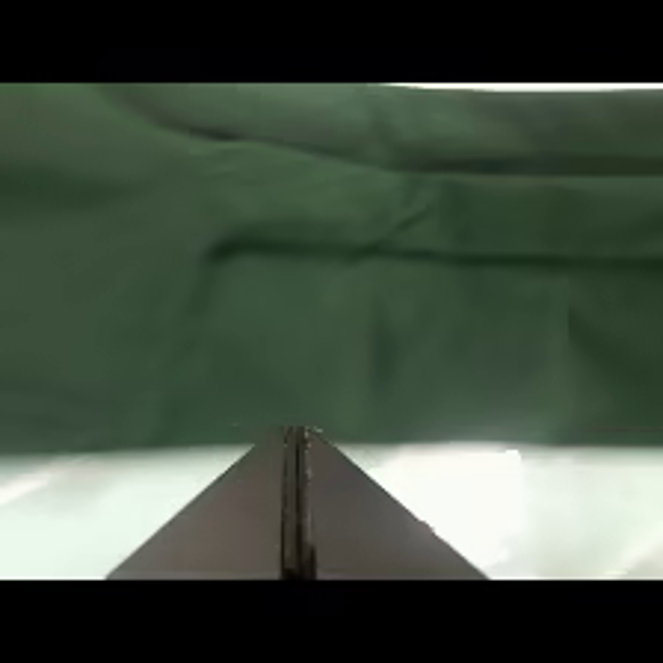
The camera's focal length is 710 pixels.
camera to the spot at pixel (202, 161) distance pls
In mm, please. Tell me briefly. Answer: About 316 mm from the camera.
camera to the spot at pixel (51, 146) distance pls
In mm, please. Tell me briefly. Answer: About 282 mm from the camera.
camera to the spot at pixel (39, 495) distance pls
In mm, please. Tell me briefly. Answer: About 284 mm from the camera.
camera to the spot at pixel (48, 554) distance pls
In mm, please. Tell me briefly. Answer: About 286 mm from the camera.
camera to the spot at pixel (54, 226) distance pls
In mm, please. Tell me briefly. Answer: About 285 mm from the camera.
